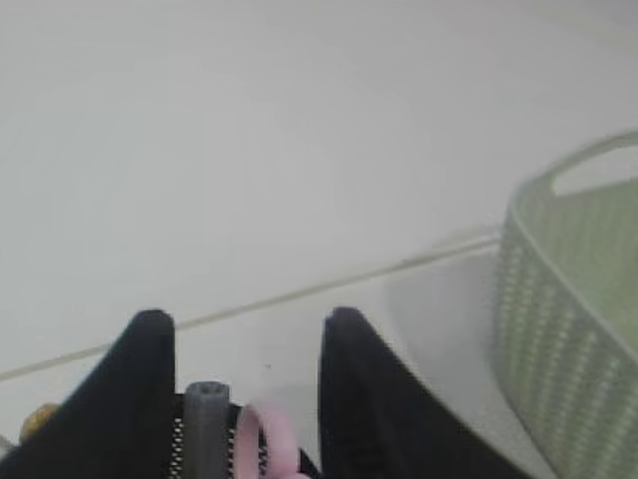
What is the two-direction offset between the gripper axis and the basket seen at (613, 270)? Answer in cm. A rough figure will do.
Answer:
18 centimetres to the right and 11 centimetres down
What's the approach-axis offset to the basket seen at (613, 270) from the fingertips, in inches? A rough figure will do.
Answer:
9 inches
